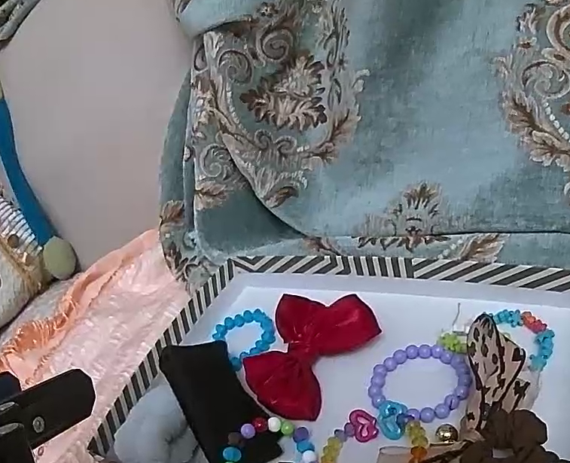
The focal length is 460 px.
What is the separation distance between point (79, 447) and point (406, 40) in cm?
42.2

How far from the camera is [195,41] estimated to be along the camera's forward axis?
48.2 cm

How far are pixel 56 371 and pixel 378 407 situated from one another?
1.239 ft

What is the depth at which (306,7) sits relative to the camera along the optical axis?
0.445 m

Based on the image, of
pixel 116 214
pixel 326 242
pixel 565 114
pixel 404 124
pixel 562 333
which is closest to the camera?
pixel 562 333

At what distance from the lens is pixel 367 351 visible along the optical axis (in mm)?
325

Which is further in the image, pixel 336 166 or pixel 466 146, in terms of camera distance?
pixel 336 166

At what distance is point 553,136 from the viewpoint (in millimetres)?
328

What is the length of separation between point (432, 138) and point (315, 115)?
4.90 inches

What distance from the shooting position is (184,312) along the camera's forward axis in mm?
398

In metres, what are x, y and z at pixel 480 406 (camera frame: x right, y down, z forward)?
(0.107, 0.096, 0.227)

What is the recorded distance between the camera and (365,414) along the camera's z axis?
26.9 centimetres

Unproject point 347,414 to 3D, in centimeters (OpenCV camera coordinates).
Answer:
(3.8, 11.8, 28.2)

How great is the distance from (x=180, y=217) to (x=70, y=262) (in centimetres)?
40.2

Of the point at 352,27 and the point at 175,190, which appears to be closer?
the point at 352,27

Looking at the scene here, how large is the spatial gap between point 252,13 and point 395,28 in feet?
0.441

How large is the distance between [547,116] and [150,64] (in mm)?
466

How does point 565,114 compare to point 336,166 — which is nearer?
point 565,114

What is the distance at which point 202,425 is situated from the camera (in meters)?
0.280

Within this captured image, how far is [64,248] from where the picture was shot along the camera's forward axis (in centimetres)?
78.8

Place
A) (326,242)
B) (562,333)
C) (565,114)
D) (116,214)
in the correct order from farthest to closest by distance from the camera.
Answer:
(116,214) > (326,242) > (565,114) > (562,333)

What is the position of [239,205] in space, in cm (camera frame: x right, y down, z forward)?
(-4.8, -2.9, 49.2)

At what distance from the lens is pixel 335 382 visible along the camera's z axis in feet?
1.021
